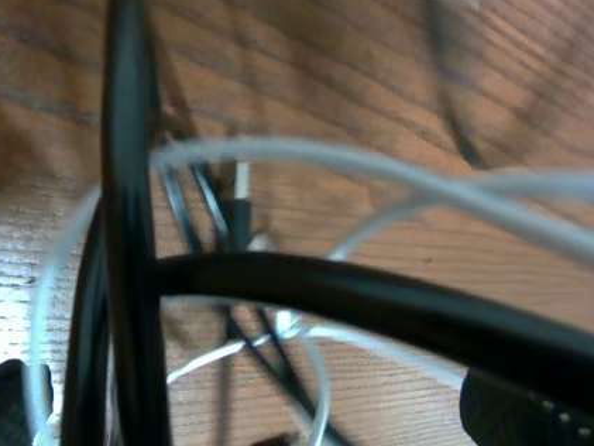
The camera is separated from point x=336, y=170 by 7.0 in.
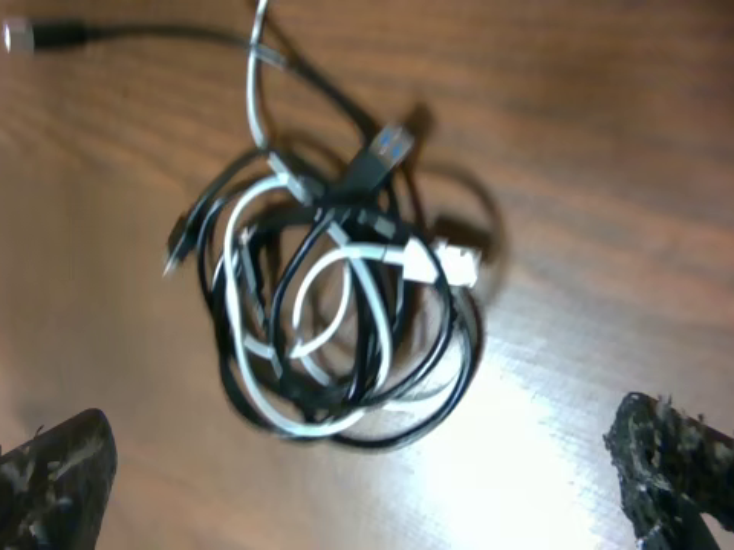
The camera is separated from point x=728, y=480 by 2.7 in.
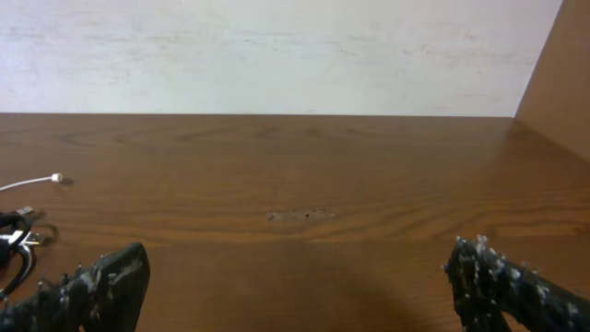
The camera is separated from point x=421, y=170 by 18.0 in.
